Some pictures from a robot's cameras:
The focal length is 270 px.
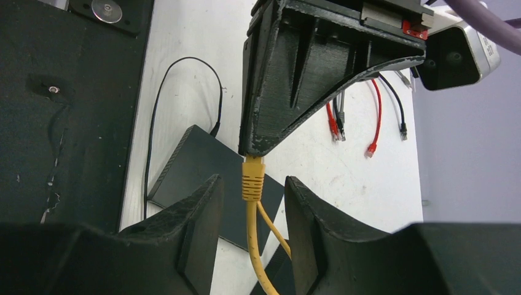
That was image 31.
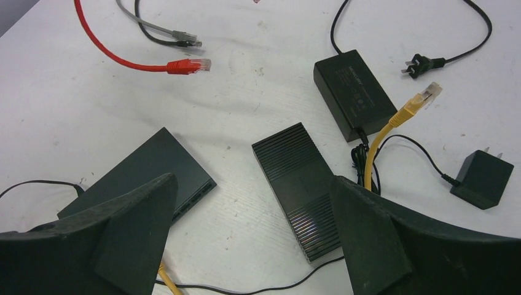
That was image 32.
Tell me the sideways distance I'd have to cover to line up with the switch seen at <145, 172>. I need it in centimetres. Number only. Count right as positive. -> -13.0
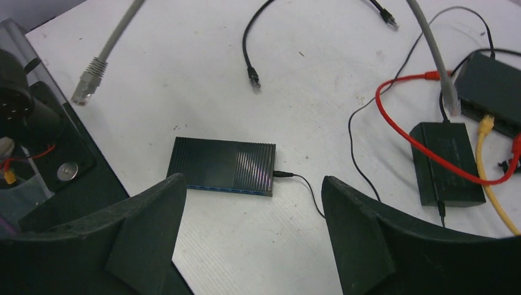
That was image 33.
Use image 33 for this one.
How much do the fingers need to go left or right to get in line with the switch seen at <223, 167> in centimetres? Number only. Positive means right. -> -4.3
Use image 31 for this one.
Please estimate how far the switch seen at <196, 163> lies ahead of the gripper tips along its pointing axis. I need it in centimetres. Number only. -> 10.2
